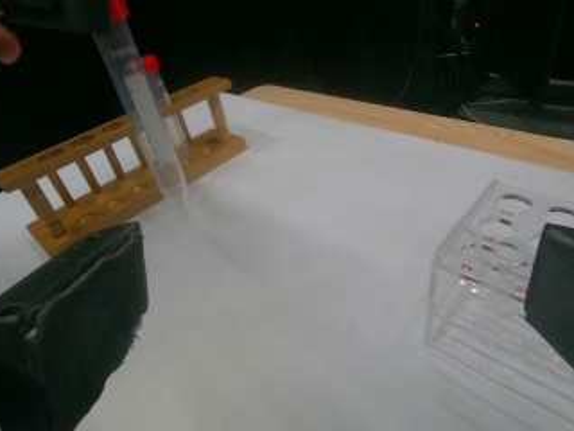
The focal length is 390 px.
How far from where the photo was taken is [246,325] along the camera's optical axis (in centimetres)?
26.6

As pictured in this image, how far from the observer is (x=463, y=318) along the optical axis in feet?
0.779

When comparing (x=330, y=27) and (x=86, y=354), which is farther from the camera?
(x=330, y=27)

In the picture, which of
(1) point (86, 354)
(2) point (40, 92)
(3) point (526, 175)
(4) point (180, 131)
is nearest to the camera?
(1) point (86, 354)

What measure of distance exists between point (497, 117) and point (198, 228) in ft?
5.730

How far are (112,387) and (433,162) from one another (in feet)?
1.088

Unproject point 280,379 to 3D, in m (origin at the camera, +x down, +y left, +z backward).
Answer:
(0.097, 0.004, -0.230)

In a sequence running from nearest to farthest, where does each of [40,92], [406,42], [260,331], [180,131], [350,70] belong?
1. [260,331]
2. [180,131]
3. [40,92]
4. [406,42]
5. [350,70]

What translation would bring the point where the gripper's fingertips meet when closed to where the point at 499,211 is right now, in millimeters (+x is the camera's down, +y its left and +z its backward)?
(-9, -104, -96)

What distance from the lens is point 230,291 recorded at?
0.964 feet

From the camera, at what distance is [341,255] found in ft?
0.993

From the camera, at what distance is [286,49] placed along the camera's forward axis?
1.573m

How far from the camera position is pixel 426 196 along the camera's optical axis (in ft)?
1.127

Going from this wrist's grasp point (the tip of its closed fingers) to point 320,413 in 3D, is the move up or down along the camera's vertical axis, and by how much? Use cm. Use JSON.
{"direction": "down", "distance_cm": 10.1}

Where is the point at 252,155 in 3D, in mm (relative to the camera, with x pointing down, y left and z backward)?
(-71, 41, -464)

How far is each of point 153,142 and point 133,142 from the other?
0.820 feet

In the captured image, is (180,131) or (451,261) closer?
(451,261)

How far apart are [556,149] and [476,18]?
1769 mm

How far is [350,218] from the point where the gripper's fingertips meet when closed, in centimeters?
23.0

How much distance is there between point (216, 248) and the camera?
336mm

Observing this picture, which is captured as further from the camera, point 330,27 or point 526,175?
point 330,27

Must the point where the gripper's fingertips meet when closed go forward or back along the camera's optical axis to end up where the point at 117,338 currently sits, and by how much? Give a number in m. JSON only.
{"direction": "back", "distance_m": 0.035}

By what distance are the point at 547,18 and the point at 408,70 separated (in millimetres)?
492

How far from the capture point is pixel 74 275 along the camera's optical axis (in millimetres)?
68

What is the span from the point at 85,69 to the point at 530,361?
1182mm

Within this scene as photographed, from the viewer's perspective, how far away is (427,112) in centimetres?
159.9

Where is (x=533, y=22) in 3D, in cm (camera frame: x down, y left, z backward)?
(-72.9, -93.2, -143.9)
